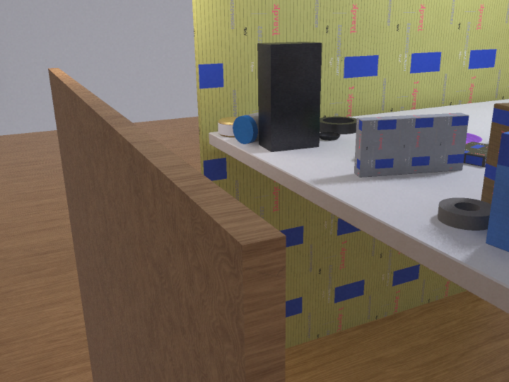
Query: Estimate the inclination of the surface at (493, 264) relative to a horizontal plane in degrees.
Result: 0
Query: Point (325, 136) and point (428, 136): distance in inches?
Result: 12
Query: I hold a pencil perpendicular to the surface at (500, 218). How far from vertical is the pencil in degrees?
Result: 90
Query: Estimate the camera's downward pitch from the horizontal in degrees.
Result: 19
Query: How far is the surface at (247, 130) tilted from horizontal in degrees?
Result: 90
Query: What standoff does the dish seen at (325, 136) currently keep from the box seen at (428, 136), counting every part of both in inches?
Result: 10
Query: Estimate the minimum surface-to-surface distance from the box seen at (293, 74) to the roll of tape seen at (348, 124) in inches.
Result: 3
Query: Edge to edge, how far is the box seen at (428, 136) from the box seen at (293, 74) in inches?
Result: 8
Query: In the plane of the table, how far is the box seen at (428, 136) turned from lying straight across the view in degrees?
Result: 10
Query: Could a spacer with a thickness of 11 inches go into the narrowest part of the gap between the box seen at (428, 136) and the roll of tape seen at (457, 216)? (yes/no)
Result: no
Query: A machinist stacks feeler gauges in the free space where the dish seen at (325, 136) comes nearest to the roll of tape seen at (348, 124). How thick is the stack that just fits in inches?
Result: 1
